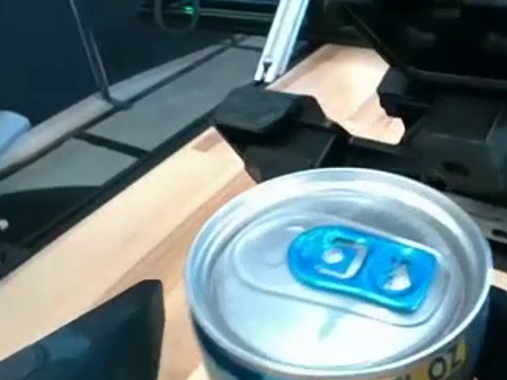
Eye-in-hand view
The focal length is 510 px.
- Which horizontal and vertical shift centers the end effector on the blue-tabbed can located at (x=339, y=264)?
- 0.2 centimetres to the right and 1.4 centimetres up
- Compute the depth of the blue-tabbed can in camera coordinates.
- ~10.0 centimetres
